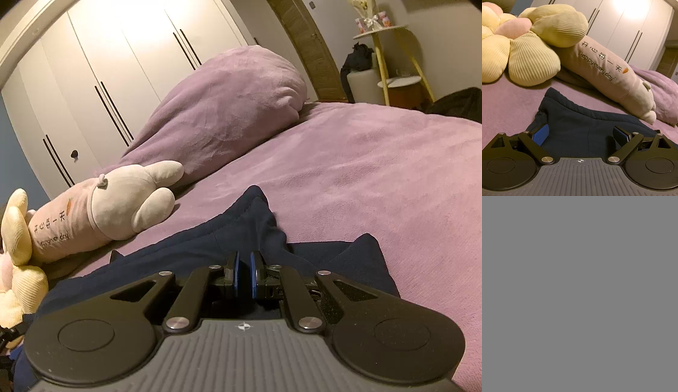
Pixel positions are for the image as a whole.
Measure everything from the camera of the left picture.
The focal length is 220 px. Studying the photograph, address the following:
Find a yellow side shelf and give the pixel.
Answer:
(400, 81)

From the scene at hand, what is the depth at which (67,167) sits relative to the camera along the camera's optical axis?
1.624 meters

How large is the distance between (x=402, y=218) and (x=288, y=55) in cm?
351.6

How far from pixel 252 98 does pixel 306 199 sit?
29.9 centimetres

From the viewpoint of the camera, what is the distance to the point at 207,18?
4.323ft

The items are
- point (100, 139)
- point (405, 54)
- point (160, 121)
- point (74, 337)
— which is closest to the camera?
point (74, 337)

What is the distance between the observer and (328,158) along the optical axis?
252mm

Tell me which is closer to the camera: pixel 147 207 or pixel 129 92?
pixel 147 207

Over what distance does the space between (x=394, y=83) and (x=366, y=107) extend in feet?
4.541

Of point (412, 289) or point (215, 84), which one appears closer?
point (412, 289)

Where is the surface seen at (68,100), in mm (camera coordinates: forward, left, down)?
(1390, 1567, -930)

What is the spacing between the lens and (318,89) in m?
2.923

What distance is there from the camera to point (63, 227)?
36.4 centimetres

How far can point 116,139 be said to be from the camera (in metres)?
1.630

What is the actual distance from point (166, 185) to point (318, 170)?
29.6 cm

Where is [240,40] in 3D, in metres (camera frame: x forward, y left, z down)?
(1.440, 0.020, -1.310)

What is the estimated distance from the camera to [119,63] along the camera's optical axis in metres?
1.368

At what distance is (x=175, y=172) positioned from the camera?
1.389ft
